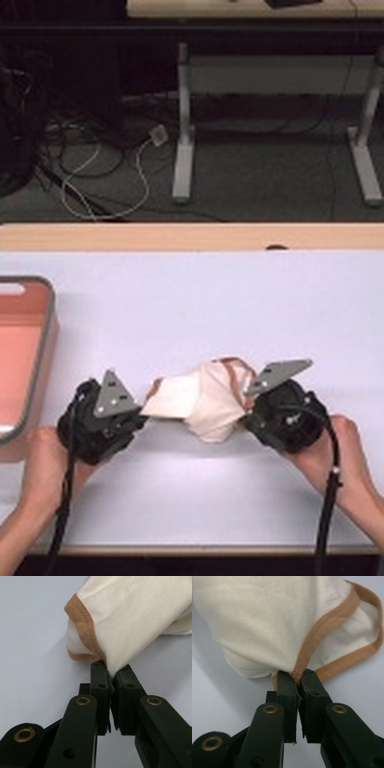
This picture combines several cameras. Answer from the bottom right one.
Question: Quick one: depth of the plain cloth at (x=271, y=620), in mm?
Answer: Around 91mm.

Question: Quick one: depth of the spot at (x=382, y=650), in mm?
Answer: Around 160mm.

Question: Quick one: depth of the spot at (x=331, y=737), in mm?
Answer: Around 65mm.

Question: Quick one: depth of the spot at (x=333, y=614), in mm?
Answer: Around 111mm.

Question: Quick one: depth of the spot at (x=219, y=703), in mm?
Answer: Around 130mm.

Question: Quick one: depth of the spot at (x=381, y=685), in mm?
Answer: Around 148mm.

